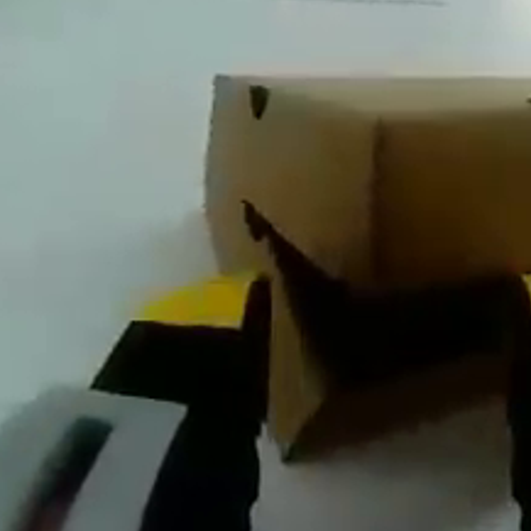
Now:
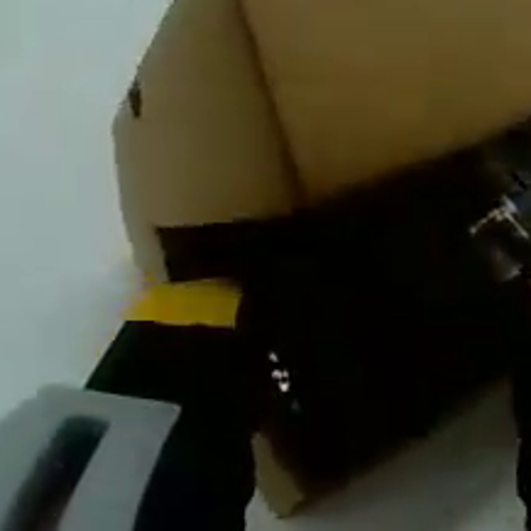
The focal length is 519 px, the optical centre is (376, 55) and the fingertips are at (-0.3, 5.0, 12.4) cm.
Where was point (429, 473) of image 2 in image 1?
[440, 449]
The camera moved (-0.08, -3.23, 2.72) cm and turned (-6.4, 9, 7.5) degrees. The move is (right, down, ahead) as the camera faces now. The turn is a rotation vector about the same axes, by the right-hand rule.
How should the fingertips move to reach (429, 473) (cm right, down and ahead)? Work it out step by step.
Match in image 1: (440, 449)
Lens distortion: too large to triangulate
Depth by eye ≈ 17.8 cm
Right of the camera ≈ 2.4 cm
Down from the camera ≈ 19.0 cm
From the fingertips = (right, down, depth) - fingertips = (2.4, 19.0, 17.8) - (-0.3, 5.0, 12.4) = (2.7, 14.0, 5.4) cm
Between the fingers? no
